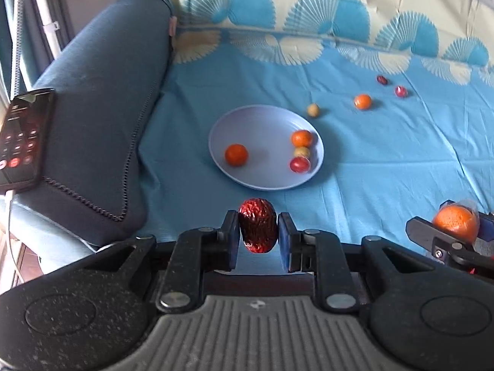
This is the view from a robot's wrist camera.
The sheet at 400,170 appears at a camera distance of 49.1 centimetres.
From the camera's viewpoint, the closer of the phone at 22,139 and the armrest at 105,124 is the phone.
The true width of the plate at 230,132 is 19.8 centimetres.
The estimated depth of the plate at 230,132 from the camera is 50.4 centimetres.
